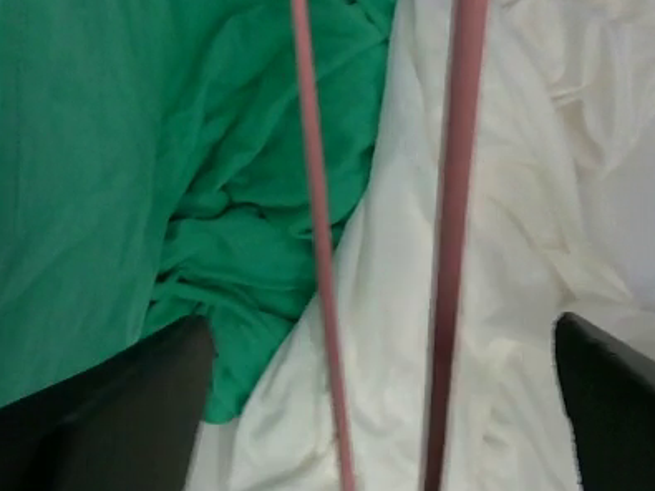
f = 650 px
I need to line up with the green garment at 150,199. How far sideways?
Left: 0.106 m.

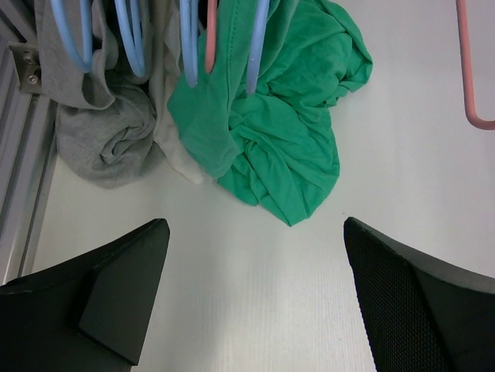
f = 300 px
I need to line up with the green garment at 267,145. How far sideways?
Right: 0.017 m.

